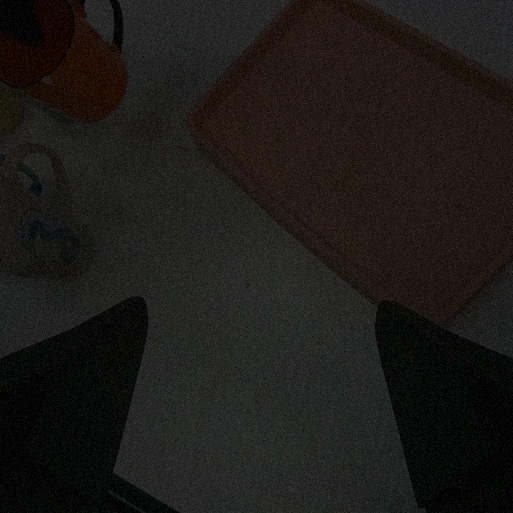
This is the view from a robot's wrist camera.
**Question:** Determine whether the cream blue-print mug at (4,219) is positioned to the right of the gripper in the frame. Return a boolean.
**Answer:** false

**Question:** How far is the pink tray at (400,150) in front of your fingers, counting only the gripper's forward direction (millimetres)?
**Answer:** 261 millimeters

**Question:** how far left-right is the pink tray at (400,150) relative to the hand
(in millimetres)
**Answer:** right by 131 millimeters

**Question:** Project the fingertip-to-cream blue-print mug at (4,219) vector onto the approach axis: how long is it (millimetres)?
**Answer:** 172 millimeters

